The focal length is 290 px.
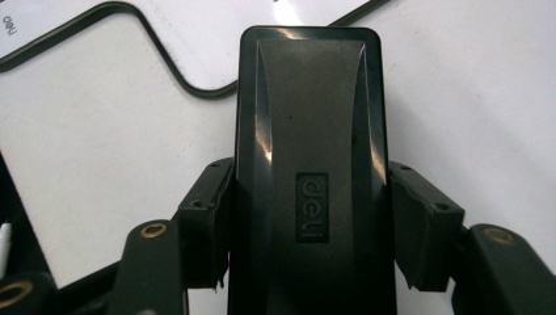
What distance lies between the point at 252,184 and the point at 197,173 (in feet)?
0.207

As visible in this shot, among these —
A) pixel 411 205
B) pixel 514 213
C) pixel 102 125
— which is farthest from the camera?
pixel 102 125

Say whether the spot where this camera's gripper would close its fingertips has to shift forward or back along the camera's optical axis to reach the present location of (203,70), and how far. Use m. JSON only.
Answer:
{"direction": "forward", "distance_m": 0.029}

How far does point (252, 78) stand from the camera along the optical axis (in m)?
0.084

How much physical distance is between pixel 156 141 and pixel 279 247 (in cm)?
9.3

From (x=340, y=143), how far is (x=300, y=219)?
0.023 m

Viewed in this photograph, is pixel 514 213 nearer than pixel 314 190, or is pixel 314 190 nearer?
pixel 314 190

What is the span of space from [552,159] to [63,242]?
0.222m

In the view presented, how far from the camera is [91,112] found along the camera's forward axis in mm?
144

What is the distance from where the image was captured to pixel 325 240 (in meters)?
0.073

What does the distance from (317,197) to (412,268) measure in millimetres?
28

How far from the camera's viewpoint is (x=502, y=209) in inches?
4.73

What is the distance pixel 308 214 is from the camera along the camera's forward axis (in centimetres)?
7.5

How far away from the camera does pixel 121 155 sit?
138 mm

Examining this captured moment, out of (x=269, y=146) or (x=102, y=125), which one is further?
(x=102, y=125)

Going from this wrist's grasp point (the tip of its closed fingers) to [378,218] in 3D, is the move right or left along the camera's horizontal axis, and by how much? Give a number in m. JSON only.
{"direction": "right", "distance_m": 0.018}

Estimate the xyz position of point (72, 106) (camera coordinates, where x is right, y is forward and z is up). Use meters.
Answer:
(-0.105, 0.146, 0.026)

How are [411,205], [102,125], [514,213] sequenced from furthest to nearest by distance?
1. [102,125]
2. [514,213]
3. [411,205]

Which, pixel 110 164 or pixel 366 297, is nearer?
pixel 366 297

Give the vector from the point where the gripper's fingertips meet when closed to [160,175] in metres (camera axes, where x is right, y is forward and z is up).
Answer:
(-0.064, 0.021, -0.002)

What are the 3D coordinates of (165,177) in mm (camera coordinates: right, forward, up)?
(-52, 133, -10)

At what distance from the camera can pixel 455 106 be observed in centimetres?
13.2

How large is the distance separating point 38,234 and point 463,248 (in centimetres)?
16.8

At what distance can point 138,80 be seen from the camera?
0.147 m

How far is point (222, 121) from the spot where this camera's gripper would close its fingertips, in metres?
0.050

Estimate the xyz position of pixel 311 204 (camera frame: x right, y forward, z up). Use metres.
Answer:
(0.009, 0.075, -0.012)

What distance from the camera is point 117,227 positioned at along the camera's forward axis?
0.129 metres
